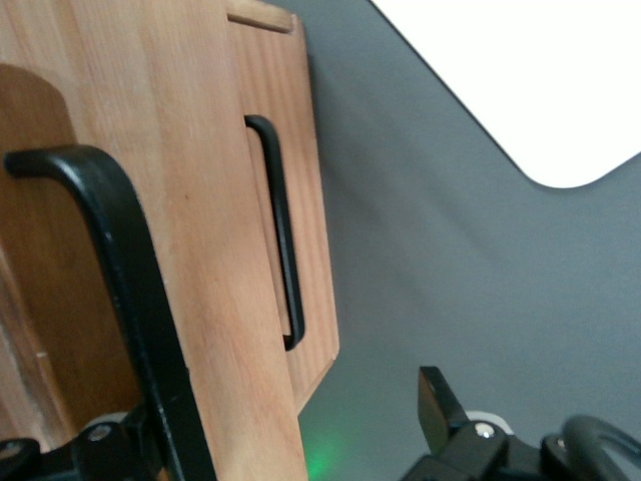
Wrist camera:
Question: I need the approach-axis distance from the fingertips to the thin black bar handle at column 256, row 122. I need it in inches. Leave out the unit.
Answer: 3.8

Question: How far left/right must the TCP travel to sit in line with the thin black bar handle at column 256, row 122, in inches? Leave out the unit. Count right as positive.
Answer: -1.3

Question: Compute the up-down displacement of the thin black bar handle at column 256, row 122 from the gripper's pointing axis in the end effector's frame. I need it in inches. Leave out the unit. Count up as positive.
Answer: 4.5

